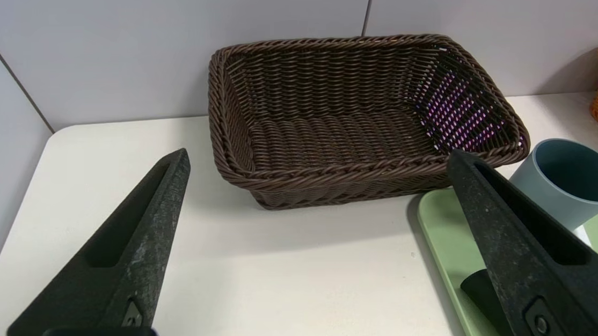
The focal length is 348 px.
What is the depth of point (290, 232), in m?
0.363
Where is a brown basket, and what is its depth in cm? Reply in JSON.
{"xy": [355, 117], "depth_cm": 46.1}
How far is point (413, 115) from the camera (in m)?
0.464
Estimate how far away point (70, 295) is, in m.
0.065
